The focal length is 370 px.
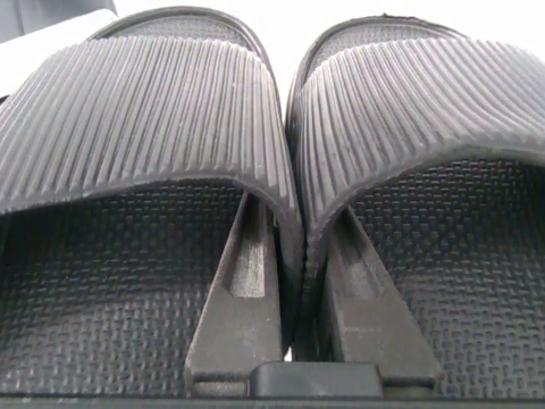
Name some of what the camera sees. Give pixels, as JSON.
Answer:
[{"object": "black slippers", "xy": [165, 125]}]

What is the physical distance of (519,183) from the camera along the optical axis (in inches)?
4.70

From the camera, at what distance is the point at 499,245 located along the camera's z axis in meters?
0.11

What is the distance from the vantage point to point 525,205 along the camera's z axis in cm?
11.7

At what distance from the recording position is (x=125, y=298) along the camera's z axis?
0.10m

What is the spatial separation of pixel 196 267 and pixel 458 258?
0.08m

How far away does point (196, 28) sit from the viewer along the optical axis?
13.8 cm

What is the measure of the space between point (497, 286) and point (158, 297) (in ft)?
0.31

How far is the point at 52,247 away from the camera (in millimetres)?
103

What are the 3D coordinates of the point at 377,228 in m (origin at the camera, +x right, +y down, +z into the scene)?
(0.032, 0.007, 0.113)

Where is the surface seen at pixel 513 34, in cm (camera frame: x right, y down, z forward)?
(30.7, -21.6, 47.4)

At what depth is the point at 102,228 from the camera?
0.358 feet

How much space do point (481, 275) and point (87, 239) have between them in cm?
11.5

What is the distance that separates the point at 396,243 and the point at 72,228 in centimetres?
9.6

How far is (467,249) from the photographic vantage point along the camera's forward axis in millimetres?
112
